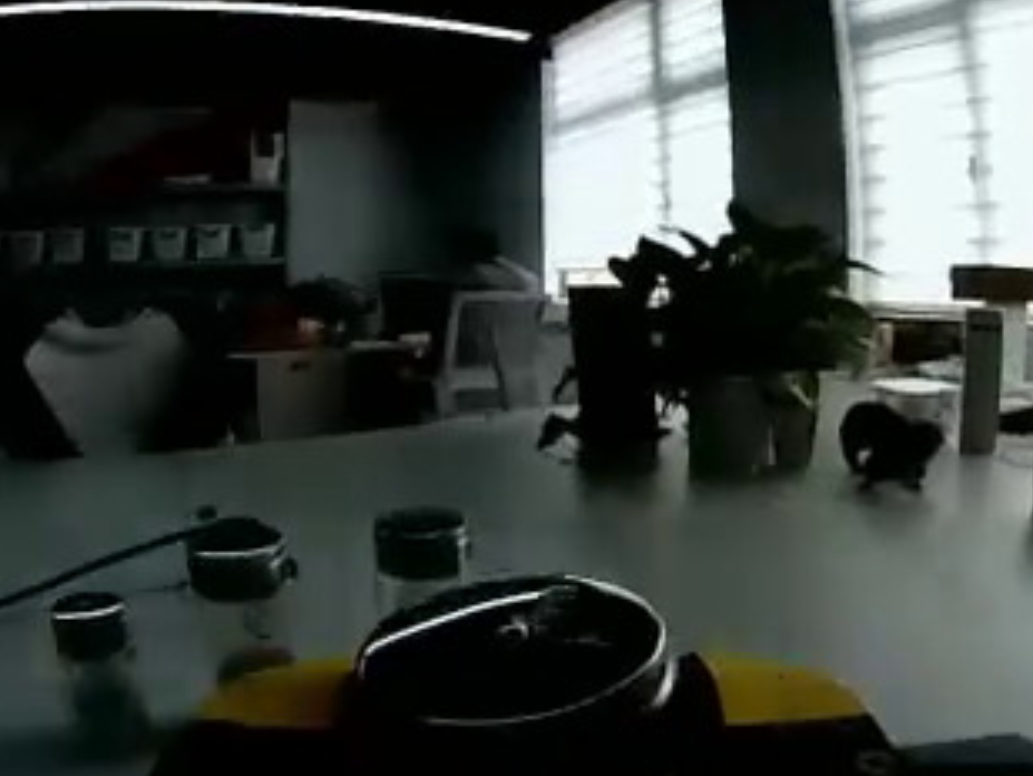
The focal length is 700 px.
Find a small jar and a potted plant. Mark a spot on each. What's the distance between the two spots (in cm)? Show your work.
Small jar: at (419, 543), depth ≈ 35.5 cm
Potted plant: at (753, 316), depth ≈ 89.7 cm
Difference in the image plane ≈ 37.9 cm
Depth difference = 89.7 - 35.5 = 54.2 cm
Straight-line distance = √(difference in the image plane² + depth difference²) = √(37.9² + 54.2²) = 66.1 cm
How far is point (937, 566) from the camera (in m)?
0.536
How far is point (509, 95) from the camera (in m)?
4.635
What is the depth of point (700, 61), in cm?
309.7
